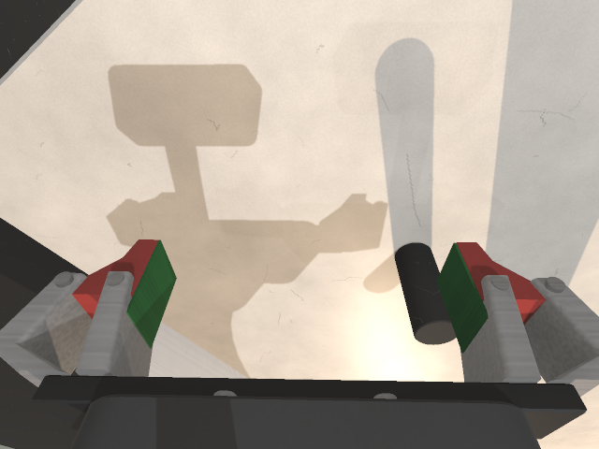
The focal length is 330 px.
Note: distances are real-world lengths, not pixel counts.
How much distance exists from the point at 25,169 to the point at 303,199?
0.154 m

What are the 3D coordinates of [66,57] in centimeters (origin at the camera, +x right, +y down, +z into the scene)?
(-10.1, -7.2, 14.3)

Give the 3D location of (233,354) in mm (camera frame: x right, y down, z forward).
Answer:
(-62, 124, 313)

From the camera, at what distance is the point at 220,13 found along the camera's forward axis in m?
0.131

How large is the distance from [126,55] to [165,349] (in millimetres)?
1402

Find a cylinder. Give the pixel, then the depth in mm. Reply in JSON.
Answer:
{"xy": [423, 295], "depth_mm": 180}

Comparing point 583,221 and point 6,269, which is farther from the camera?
point 6,269

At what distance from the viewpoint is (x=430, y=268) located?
19.2 centimetres

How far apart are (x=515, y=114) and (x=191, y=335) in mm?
282

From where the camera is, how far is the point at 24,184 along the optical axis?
189 mm

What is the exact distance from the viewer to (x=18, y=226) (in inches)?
8.32

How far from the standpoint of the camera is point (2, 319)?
1738 mm

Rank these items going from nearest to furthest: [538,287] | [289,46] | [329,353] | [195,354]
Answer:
[538,287] → [289,46] → [329,353] → [195,354]

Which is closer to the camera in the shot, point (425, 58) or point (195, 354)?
point (425, 58)

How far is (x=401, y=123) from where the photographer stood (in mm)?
158

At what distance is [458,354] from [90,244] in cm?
31.1

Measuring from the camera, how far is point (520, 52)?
137 millimetres

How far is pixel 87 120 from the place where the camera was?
0.532 ft
